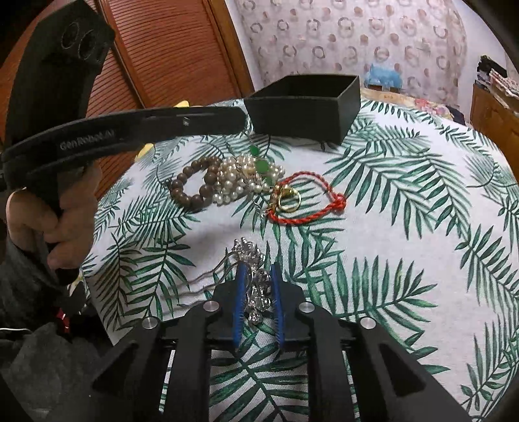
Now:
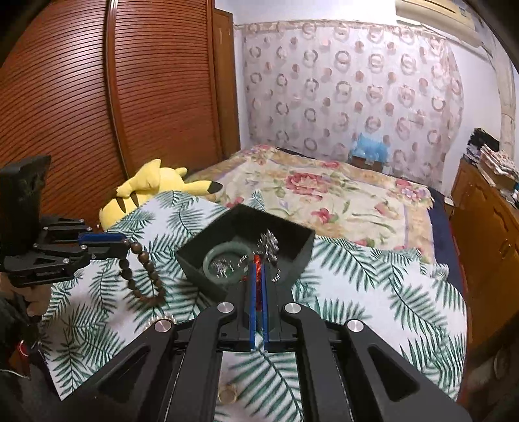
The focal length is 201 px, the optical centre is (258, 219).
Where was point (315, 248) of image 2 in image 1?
[361, 103]
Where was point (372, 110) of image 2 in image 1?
[378, 41]
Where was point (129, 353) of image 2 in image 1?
on the gripper
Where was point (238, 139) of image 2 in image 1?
[252, 87]
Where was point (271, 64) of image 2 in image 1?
[269, 12]
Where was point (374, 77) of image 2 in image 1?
[372, 11]
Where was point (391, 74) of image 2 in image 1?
[388, 7]
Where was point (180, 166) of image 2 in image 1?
hidden
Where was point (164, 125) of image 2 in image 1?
[181, 77]
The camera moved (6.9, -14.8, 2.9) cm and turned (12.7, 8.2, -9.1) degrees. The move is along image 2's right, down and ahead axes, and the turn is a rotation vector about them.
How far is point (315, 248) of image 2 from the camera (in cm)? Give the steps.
Same point in image 1: (361, 103)
Lens distortion: too large to triangulate
Depth by eye ≈ 29.5 cm
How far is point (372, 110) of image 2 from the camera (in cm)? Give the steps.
Same point in image 1: (378, 41)
Lens distortion: too large to triangulate
Depth by eye ≈ 143.5 cm
